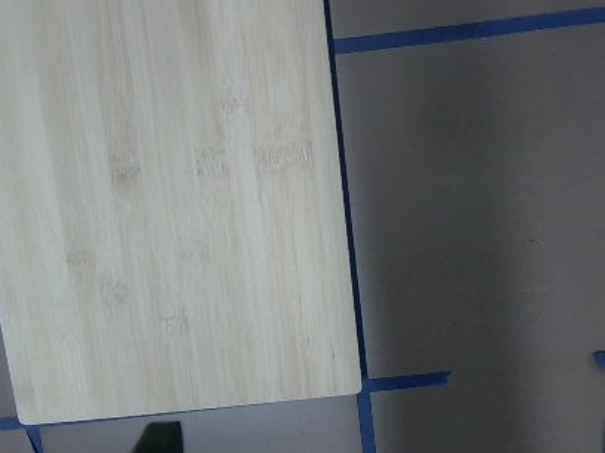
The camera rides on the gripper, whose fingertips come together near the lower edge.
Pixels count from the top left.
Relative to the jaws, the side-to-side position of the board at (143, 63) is 14 cm to the left.
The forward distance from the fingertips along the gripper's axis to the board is 30 cm.
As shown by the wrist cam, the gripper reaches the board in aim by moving up.
